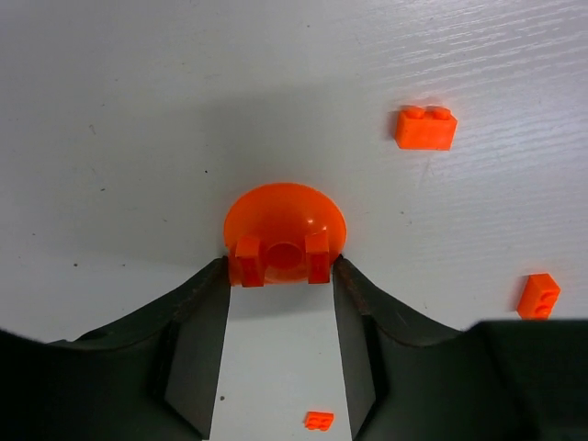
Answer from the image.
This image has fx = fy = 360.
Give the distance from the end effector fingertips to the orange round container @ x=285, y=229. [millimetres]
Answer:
Around 27 mm, I'd say.
